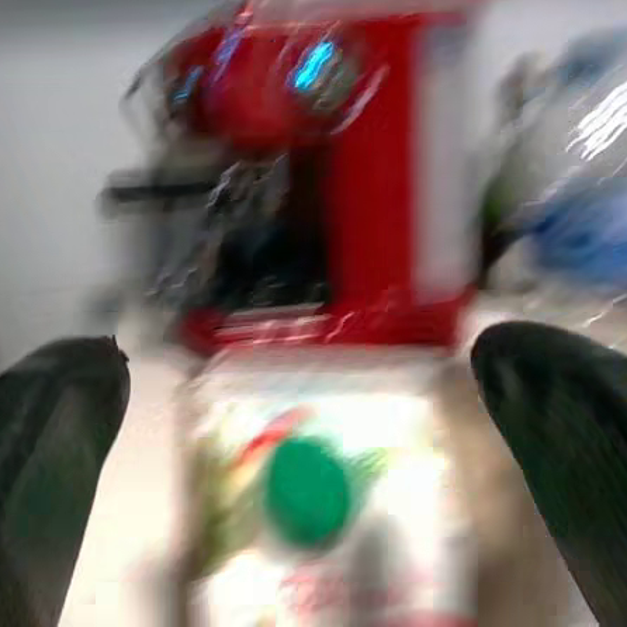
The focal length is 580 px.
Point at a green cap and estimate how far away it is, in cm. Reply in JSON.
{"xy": [307, 482], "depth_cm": 16.1}
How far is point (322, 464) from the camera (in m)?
0.162
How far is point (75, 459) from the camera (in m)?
0.078
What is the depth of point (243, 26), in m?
0.411
